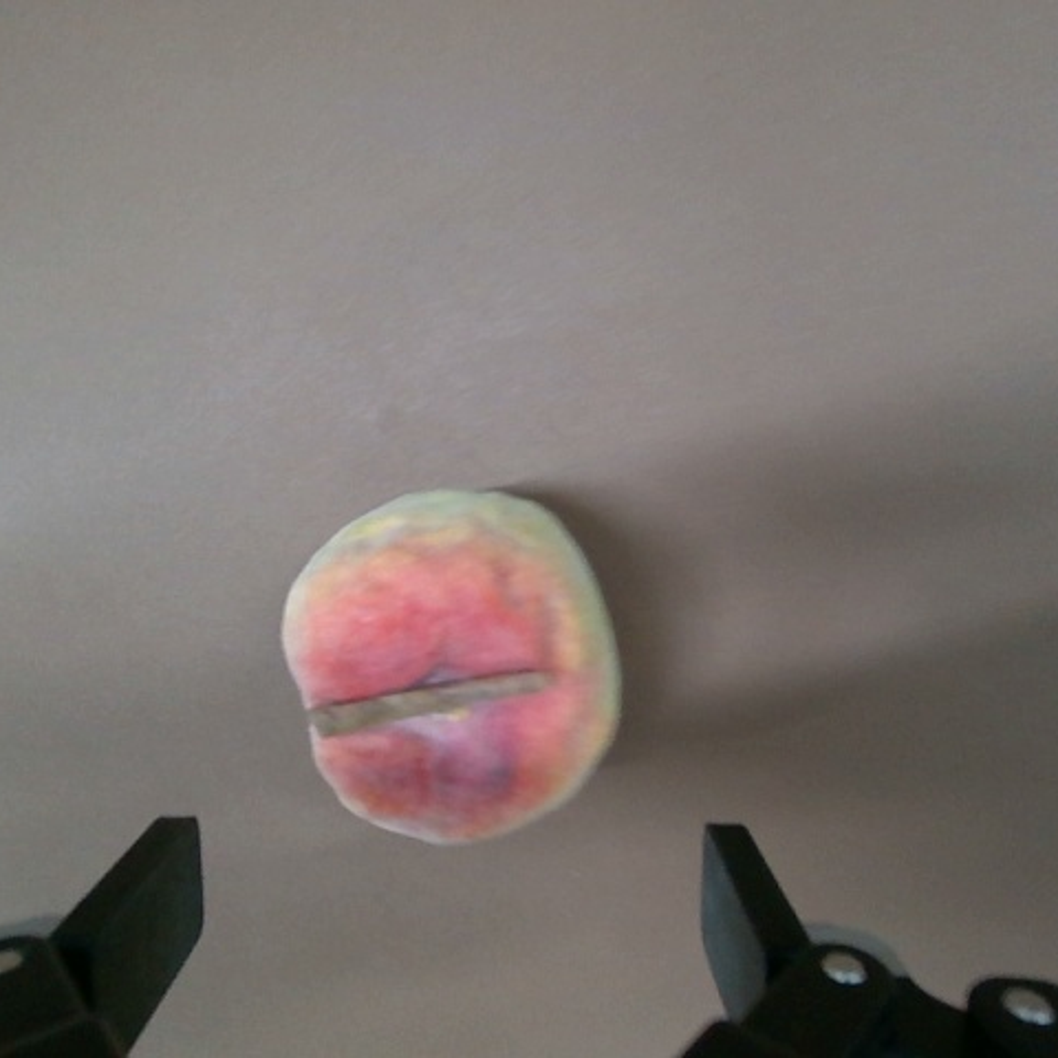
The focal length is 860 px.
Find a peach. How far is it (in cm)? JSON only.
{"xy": [452, 660], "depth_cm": 17.6}
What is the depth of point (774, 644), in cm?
22.2
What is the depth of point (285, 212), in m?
0.236
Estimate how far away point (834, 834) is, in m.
0.224
